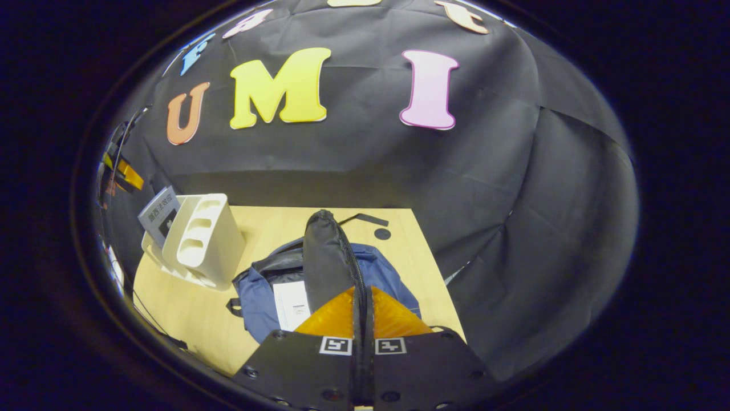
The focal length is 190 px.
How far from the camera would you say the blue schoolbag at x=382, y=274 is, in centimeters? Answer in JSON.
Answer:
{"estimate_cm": 44}
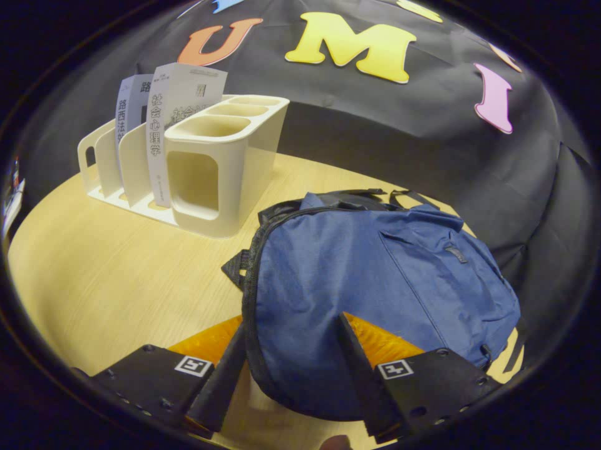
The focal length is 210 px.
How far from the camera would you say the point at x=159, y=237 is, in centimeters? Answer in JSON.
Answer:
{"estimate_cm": 26}
